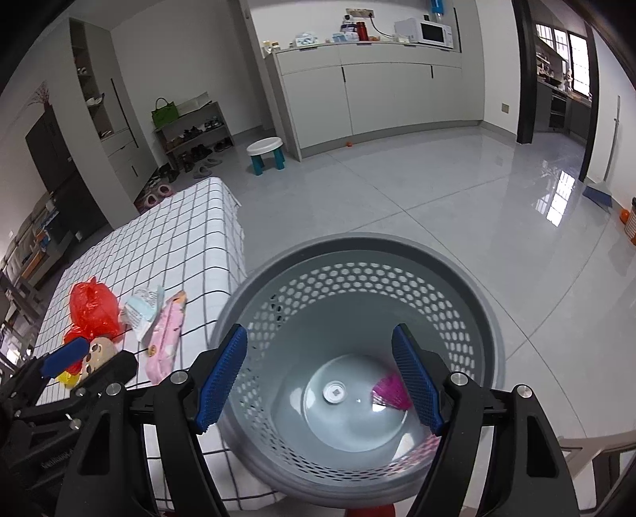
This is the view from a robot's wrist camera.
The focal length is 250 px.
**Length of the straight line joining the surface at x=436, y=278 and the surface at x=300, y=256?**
15.0cm

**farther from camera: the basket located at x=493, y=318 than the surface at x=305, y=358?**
No

